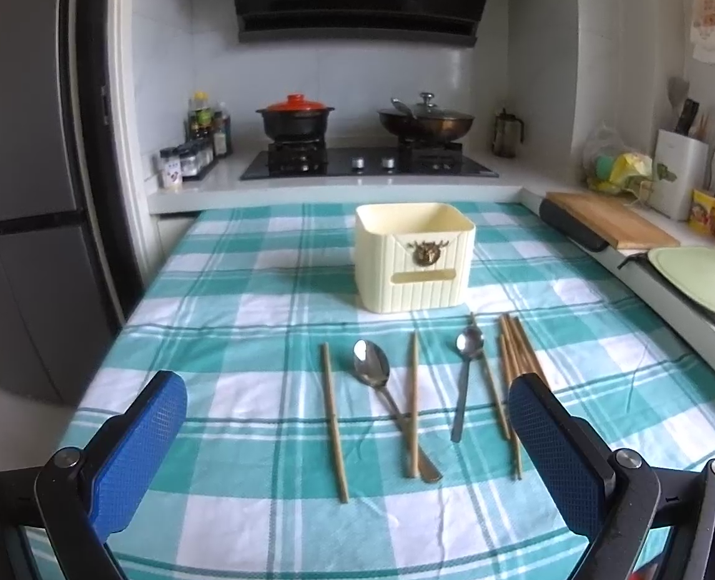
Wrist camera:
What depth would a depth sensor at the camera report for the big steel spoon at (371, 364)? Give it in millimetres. The camera is 444 mm from the big steel spoon at (371, 364).
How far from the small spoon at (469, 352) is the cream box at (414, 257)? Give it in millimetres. About 147 mm.
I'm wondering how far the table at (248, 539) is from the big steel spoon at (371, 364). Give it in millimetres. It's about 242 mm.
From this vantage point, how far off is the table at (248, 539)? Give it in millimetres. Its depth is about 262 mm.
